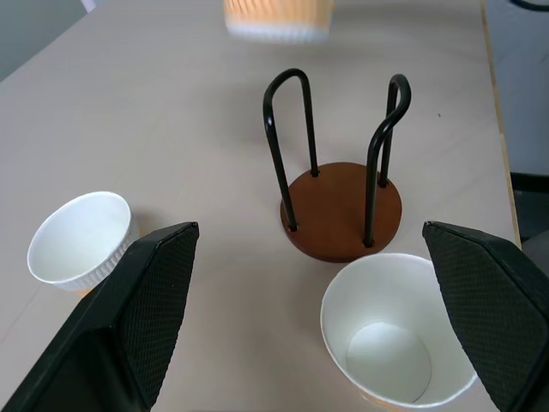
How much farther into the scene does pixel (412, 239) lie than pixel (458, 325)? Roughly is fine. Use a full sentence. Answer: Taking pixel (458, 325) as the reference, pixel (412, 239) is farther away by 19 centimeters.
Depth to the holder at (342, 188), please. Roughly is fine. Use a full sentence. Answer: From the viewpoint of this photo, the holder at (342, 188) is 31 centimeters away.
In this picture, how far from the camera is pixel (398, 338)? Roughly is fine. Use a full sentence. Answer: Looking through the camera, pixel (398, 338) is about 23 centimeters away.
how far the holder at (342, 188) from pixel (412, 239)
Roughly is fine. Use a full sentence. Answer: The estimated distance from pixel (412, 239) to the holder at (342, 188) is 7 centimeters.
